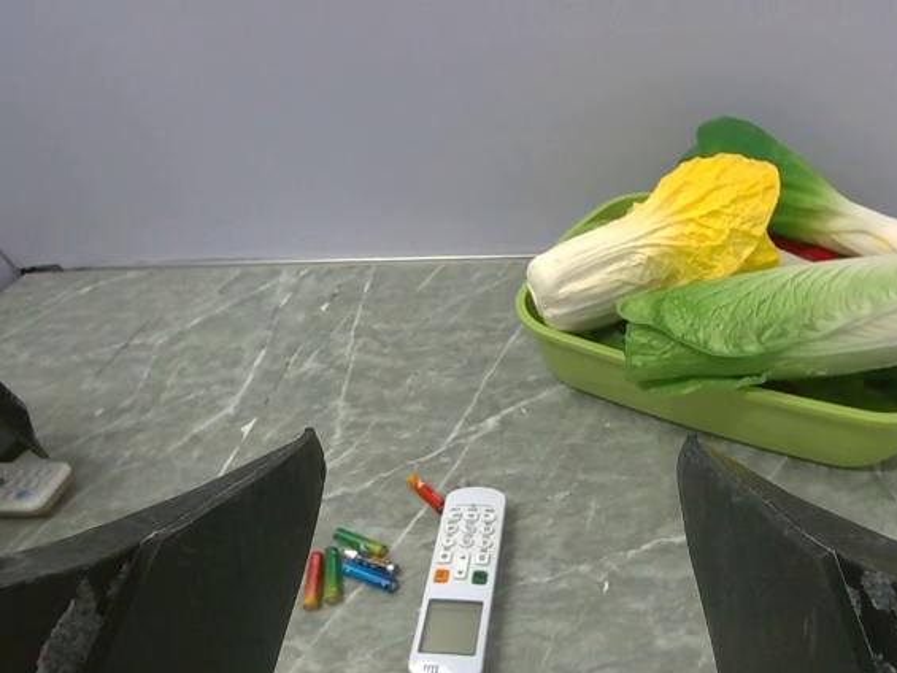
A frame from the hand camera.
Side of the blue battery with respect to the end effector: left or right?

Left.

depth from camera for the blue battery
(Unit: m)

Around 0.441 m.

